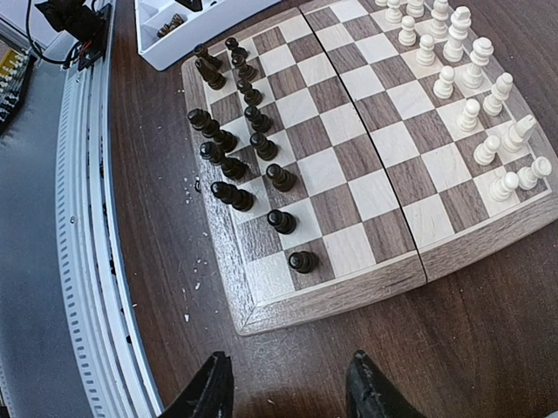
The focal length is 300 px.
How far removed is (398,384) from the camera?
0.185 meters

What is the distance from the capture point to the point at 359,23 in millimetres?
237

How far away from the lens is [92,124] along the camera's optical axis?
36.2 centimetres

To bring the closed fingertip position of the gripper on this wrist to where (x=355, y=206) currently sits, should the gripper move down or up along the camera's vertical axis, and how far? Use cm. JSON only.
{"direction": "up", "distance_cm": 5.5}

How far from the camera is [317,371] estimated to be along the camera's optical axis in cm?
20.6

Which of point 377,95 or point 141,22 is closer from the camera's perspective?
point 377,95

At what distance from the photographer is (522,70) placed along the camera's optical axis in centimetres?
20.3

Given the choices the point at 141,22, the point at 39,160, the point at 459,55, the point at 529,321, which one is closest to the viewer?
the point at 529,321

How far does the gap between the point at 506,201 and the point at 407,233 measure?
0.264 feet

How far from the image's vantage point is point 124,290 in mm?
278

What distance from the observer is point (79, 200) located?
0.329 meters

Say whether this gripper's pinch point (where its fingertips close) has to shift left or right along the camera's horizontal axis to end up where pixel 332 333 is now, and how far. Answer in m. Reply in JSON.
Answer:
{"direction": "right", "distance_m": 0.036}

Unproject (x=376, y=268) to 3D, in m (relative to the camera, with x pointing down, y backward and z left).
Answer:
(0.041, -0.188, -0.062)

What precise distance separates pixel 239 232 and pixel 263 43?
0.185 meters

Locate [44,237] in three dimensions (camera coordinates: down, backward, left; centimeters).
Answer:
(4.6, -34.3, 36.0)

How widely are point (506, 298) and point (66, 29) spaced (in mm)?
724

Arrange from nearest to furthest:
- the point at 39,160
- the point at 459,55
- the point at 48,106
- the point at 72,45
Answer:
1. the point at 459,55
2. the point at 39,160
3. the point at 48,106
4. the point at 72,45

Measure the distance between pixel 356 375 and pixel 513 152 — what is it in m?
0.200

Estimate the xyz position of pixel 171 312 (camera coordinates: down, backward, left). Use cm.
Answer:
(10.0, -25.5, 10.6)

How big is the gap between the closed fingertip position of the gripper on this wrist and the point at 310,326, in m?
0.131

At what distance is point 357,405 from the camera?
7.5cm

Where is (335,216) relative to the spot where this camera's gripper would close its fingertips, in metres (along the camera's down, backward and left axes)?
(-0.048, -0.113, -0.034)

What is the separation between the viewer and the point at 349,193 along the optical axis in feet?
0.675

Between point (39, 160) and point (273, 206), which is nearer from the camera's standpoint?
point (273, 206)

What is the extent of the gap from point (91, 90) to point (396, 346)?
537mm

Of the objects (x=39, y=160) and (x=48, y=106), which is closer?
(x=39, y=160)

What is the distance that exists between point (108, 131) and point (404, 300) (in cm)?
39.7
